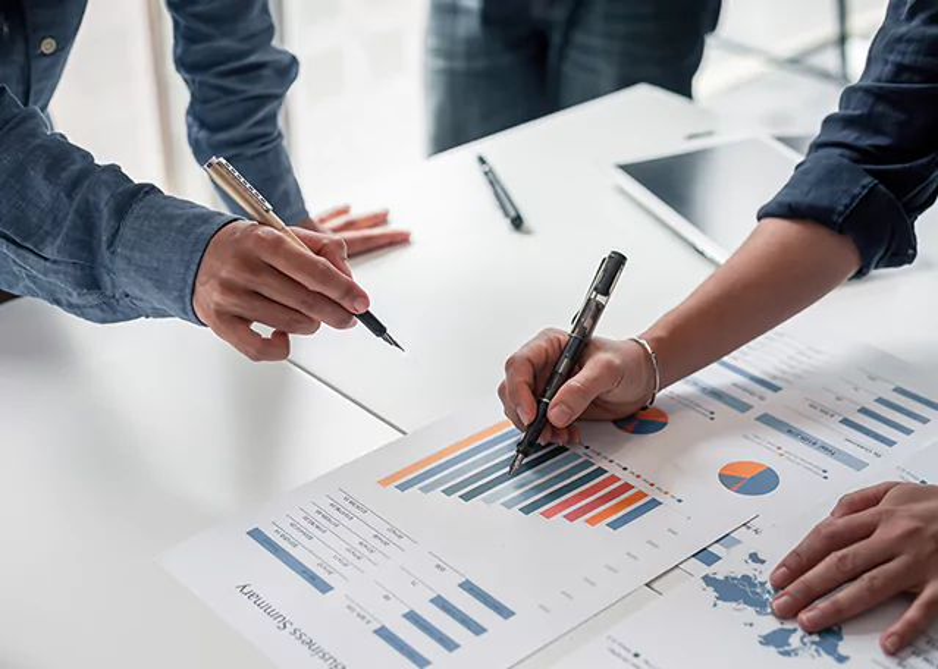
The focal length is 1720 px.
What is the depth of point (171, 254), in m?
0.93
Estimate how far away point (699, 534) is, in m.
0.91
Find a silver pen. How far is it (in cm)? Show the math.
Pixel: (276, 223)
Opposite edges: (210, 160), (401, 349)
Size in pixels = √((401 - 210)² + (349 - 160)²) = 269 px
Actual size ≈ 14.9 cm
Distance from the camera = focal length × actual size / size in pixels = 1720 × 14.9 / 269 = 95.3 cm
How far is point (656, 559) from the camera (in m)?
0.89
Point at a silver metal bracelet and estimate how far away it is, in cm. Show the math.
Pixel: (653, 364)
Opposite edges: (643, 339), (656, 398)
Size in pixels = √((656 - 643)² + (398 - 339)²) = 60 px
Actual size ≈ 3.6 cm
Distance from the camera = focal length × actual size / size in pixels = 1720 × 3.6 / 60 = 103.2 cm
